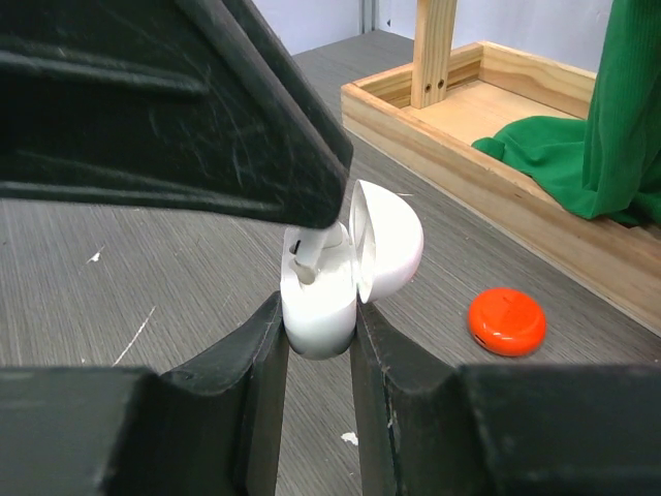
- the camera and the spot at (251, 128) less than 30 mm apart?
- no
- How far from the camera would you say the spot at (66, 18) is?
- 67 mm
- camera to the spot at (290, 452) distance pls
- 239 mm
